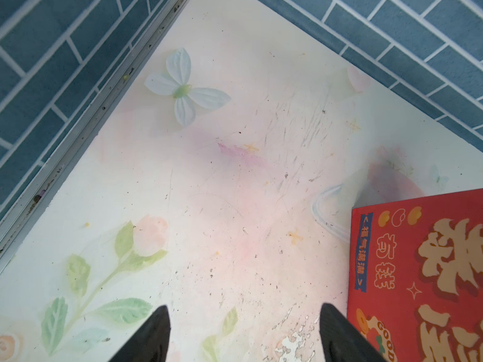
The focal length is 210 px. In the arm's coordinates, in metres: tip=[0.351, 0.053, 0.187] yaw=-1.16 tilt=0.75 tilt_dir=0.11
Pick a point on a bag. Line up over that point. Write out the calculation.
Bag: pixel (453, 273)
Going straight down, the gripper lands at: (204, 272)
Error right in the image ≈ 0.201 m
Error up in the image ≈ 0.005 m
Image right, in the arm's axes = (cos(yaw), sin(yaw)) = (cos(-1.16), sin(-1.16)) = (0.399, -0.917)
Image up, in the arm's axes = (-sin(yaw), cos(yaw)) = (0.917, 0.399)
Move = error right · image right + error up · image up = 0.201 · (0.399, -0.917) + 0.005 · (0.917, 0.399) = (0.085, -0.182) m
Goal = tip + move = (0.351, 0.053) + (0.085, -0.182) = (0.436, -0.129) m
Length of the move = √(0.085² + (-0.182)²) = 0.201 m
Lined up before moving (within 0.02 m)? 0.201 ≥ 0.02, so no
